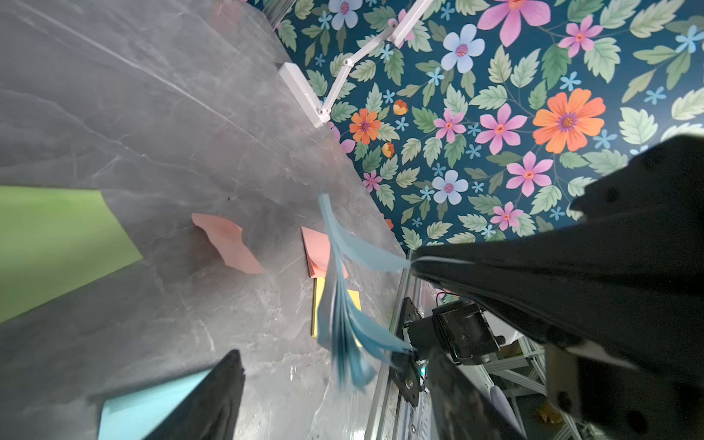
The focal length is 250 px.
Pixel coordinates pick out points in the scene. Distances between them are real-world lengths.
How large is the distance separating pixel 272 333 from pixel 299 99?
47.9 centimetres

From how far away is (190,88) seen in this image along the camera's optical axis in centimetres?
30.9

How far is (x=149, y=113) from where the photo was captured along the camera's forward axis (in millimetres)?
249

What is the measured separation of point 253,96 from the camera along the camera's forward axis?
16.43 inches

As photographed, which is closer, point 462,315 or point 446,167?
point 462,315

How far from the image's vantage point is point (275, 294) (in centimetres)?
27.8

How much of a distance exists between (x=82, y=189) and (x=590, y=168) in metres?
0.869

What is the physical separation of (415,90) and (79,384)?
28.66 inches

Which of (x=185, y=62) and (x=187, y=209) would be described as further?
(x=185, y=62)

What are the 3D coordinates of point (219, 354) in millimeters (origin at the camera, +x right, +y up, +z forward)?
(-100, -104, 205)

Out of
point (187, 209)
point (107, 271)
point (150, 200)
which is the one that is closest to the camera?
point (107, 271)

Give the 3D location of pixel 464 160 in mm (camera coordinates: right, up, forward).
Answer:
(329, 152, 652)

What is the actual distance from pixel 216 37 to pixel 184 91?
178 mm

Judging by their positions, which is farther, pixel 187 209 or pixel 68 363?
pixel 187 209

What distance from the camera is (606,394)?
0.314 feet

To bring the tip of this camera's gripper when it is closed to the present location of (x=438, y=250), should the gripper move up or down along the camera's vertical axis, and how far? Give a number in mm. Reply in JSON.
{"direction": "up", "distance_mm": 39}

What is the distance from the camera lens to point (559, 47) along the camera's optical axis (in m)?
0.523

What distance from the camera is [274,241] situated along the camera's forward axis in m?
0.311

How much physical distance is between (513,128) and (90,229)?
0.762 metres

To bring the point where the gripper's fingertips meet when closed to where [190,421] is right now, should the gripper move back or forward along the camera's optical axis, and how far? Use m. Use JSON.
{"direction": "back", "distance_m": 0.037}

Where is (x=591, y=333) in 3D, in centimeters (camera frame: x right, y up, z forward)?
(7.4, -3.1, 7.2)

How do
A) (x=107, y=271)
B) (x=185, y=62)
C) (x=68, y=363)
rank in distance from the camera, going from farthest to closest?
(x=185, y=62) > (x=107, y=271) > (x=68, y=363)

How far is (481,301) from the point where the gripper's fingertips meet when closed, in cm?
6.7

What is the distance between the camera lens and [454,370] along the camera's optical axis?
0.086 m

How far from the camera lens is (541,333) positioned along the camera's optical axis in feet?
0.340

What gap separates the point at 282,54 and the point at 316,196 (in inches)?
15.57

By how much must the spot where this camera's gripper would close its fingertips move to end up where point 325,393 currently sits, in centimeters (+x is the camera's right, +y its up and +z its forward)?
(-1.6, -12.8, 17.8)
